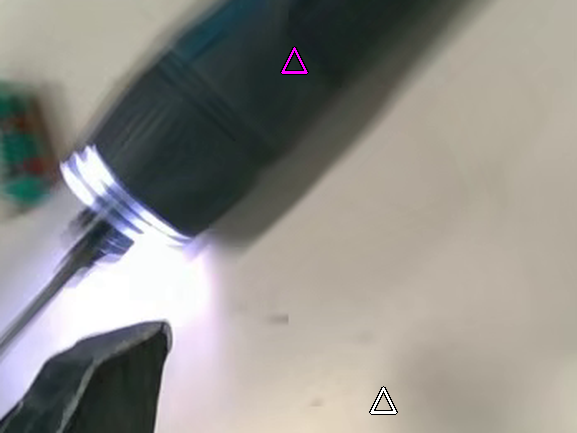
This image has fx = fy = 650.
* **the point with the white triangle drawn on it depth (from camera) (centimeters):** 14
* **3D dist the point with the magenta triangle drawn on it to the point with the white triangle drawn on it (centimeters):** 8
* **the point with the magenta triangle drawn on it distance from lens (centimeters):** 15
